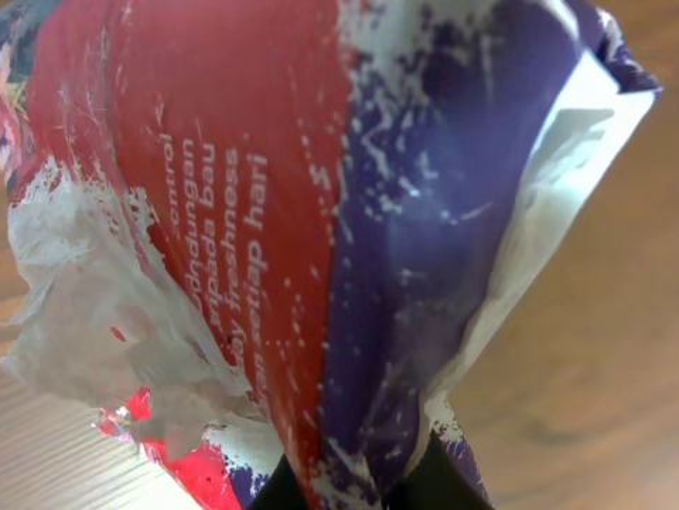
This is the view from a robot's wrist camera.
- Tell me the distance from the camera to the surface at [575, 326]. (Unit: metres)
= 0.32
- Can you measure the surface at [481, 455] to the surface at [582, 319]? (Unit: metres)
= 0.12
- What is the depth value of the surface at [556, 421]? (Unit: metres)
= 0.32
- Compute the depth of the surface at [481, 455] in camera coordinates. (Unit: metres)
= 0.30
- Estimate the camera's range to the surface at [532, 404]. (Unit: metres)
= 0.31
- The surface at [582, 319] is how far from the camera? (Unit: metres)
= 0.32
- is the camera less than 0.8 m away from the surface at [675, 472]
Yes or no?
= yes
